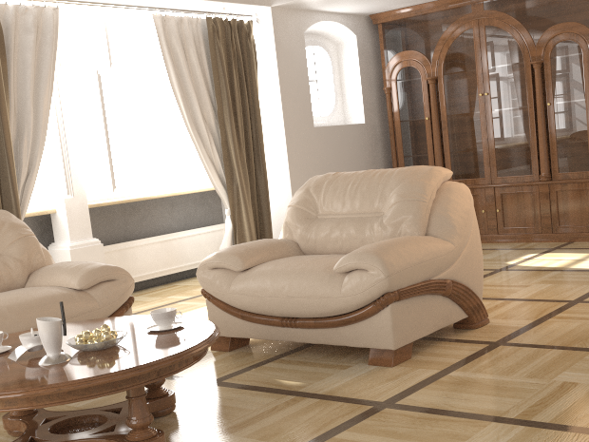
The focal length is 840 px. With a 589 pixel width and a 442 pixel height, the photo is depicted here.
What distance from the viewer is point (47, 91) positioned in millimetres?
5910

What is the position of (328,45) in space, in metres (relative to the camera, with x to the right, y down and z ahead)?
(0.34, -1.73, 8.38)

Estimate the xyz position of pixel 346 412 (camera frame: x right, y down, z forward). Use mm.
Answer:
(207, 763, 3338)

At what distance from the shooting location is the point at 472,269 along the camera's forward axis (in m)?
4.48

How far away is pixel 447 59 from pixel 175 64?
8.70 feet

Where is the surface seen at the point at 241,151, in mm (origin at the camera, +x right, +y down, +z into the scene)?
(-439, -581, 7162)

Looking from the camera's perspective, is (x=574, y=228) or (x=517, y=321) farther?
(x=574, y=228)

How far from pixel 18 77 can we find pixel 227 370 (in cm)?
276

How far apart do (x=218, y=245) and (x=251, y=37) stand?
193 centimetres

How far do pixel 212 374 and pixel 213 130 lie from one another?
3304 millimetres

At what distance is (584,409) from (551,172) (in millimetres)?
4760

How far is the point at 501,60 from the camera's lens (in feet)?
24.9

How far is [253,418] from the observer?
3.40 meters

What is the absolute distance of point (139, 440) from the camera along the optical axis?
3029 mm

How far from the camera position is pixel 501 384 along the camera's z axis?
345cm

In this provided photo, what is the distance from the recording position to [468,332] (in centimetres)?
443

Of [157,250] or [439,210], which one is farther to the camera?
[157,250]

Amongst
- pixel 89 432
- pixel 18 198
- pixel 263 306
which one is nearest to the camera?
pixel 89 432

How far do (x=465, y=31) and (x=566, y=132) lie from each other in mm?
1358

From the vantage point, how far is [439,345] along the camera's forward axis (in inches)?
166

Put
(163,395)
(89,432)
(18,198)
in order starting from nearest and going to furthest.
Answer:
(89,432) < (163,395) < (18,198)

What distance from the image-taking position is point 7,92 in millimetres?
5633

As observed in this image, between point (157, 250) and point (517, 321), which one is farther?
point (157, 250)
